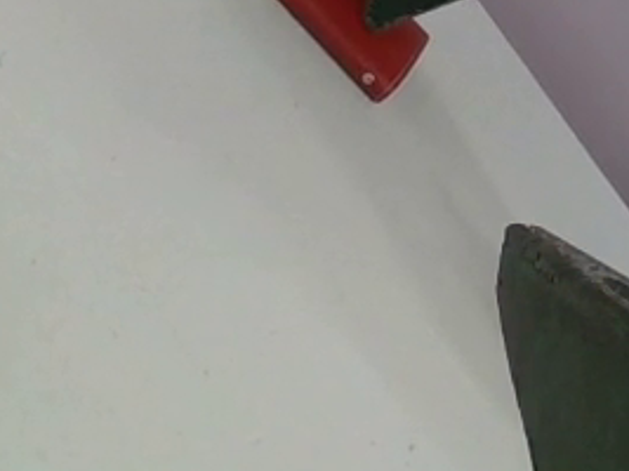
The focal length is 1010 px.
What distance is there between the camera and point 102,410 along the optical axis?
0.36m

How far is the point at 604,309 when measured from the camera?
11.4 centimetres

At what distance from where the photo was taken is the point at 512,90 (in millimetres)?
741

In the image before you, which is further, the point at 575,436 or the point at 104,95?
the point at 104,95

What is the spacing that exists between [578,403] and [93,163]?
12.42 inches

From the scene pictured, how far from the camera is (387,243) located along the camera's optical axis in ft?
1.75

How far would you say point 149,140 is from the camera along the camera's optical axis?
440mm

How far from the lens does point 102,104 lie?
0.43 metres

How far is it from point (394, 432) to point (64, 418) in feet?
0.56

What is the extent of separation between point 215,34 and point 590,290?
42.0 centimetres

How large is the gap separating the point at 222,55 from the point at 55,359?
0.21 meters

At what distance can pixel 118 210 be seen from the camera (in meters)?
0.41

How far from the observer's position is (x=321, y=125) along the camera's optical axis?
541mm

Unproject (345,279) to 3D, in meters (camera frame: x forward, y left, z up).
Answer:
(0.493, -0.013, -0.020)

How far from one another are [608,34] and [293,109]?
0.39 m

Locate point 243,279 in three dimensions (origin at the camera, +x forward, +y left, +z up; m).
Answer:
(0.441, 0.032, -0.018)

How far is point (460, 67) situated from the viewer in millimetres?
703

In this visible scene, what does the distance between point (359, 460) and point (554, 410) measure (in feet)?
1.04

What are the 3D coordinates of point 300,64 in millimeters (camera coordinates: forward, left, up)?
(559, 9, 96)
